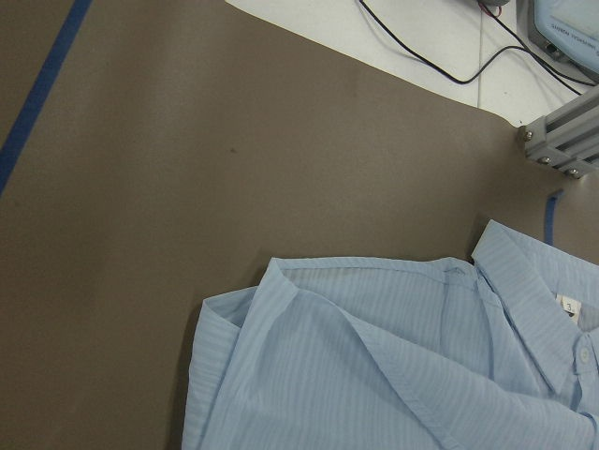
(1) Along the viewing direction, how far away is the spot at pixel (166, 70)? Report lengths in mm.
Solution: approx. 294 millimetres
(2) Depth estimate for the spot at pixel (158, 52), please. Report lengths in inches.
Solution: approx. 11.7 inches
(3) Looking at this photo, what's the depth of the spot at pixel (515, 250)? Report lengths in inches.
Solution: approx. 13.7 inches
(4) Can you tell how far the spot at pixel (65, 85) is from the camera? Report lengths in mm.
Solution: approx. 268 millimetres
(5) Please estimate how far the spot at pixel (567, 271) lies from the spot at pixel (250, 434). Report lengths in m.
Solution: approx. 0.294 metres
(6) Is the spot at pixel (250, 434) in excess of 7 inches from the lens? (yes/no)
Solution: yes
